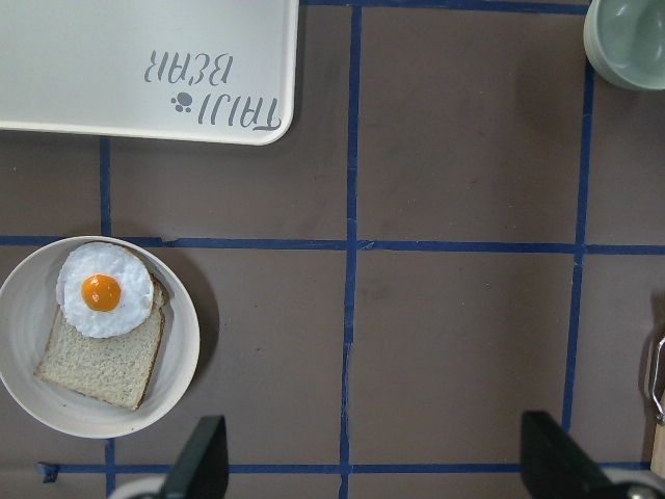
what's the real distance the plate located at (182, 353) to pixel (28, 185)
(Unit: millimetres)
224 millimeters or so.
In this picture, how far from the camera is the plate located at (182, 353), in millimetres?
About 486 millimeters from the camera.
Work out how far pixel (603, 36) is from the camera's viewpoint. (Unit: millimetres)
Close to 466 millimeters.
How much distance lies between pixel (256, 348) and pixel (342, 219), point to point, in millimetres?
Around 160 millimeters.
